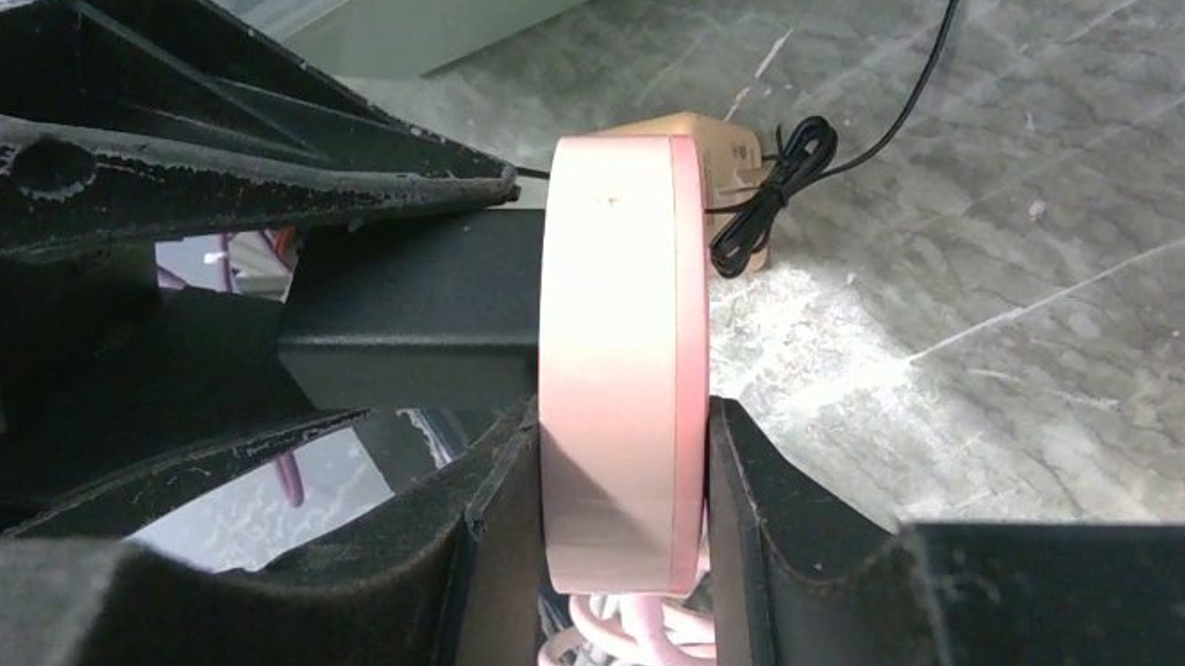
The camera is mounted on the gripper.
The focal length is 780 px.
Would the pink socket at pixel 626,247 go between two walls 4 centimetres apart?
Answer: Yes
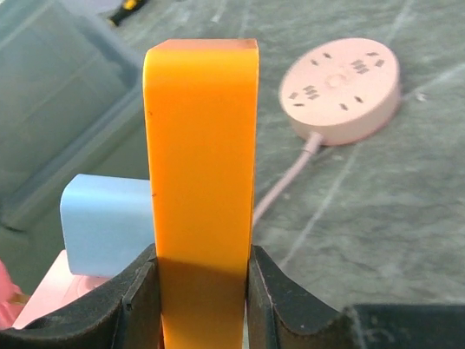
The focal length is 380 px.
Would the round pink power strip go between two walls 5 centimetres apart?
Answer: No
